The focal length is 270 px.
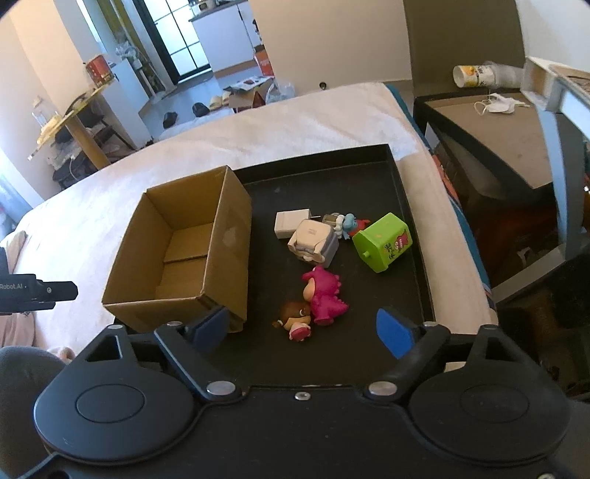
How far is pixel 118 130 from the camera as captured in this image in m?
1.484

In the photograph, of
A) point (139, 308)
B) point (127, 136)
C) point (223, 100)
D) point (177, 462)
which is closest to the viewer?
point (177, 462)

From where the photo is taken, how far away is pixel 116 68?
1885mm

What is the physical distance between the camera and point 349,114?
0.515 metres

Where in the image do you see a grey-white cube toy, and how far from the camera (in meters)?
(313, 243), 0.303 meters

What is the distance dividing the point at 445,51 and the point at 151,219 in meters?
0.772

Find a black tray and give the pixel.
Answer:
(413, 236)

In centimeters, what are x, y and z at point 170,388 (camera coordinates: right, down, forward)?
(-3.1, 3.4, 5.2)

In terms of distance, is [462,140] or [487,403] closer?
[487,403]

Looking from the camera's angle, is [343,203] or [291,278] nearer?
[291,278]

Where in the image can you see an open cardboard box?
(177, 254)

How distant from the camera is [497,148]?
39.7 cm

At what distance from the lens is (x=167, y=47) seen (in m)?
2.357

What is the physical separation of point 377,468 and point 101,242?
2.166 ft

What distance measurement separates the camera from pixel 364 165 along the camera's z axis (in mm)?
419

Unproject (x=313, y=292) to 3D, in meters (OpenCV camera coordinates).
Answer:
(0.010, 0.052, 0.282)

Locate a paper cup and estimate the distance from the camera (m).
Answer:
(470, 76), 0.498 m

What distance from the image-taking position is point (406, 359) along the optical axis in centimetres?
6.8

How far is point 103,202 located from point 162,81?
2.985 m

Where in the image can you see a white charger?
(291,224)

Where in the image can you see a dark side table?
(490,147)

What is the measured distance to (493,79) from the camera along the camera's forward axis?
1.593 ft

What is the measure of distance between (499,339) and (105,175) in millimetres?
1013
